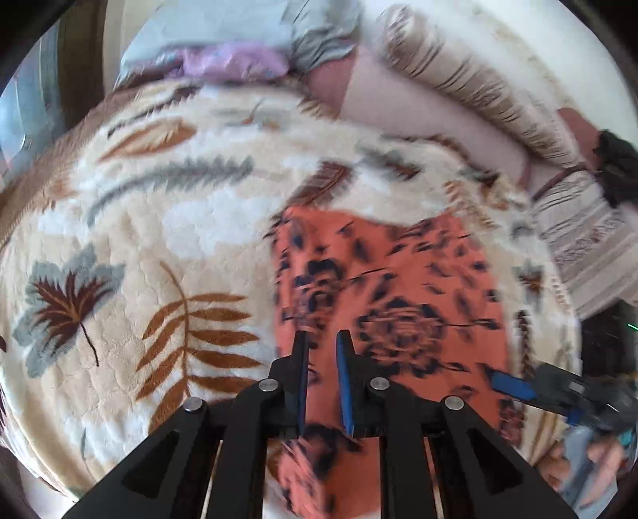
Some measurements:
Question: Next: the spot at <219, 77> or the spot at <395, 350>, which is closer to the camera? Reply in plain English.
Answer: The nearer one is the spot at <395, 350>.

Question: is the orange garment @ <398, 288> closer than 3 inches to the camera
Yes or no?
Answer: No

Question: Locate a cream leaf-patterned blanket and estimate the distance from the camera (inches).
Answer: <159, 223>, 7.8 inches

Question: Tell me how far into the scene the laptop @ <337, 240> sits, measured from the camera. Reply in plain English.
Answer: I can't tell, because I don't see any laptop.

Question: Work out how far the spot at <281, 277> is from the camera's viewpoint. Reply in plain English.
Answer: Estimated at 7.4 inches.

